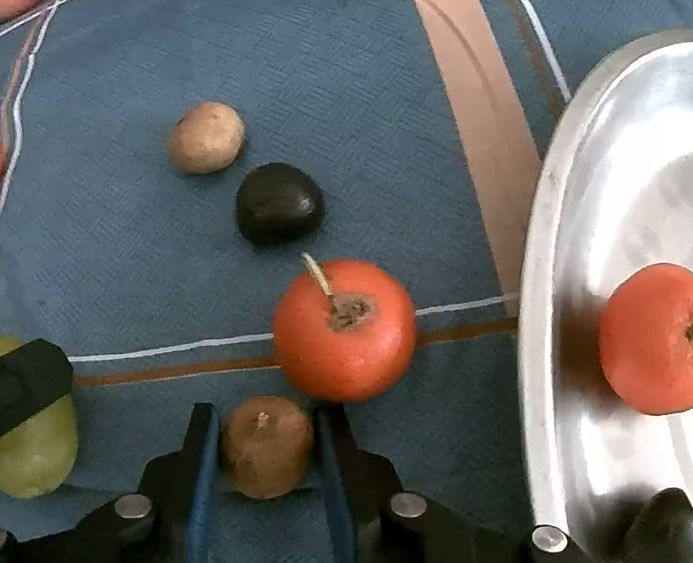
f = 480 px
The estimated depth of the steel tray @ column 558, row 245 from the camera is 103 mm.
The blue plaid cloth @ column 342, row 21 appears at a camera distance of 165 mm.
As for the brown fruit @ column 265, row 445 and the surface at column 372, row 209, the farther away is the surface at column 372, row 209.
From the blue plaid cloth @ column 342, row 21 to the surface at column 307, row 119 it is 50 mm.
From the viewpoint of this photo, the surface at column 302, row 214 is 132 mm away.
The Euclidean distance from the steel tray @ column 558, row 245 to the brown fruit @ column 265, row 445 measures 83 mm.
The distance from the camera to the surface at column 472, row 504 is 113 mm.
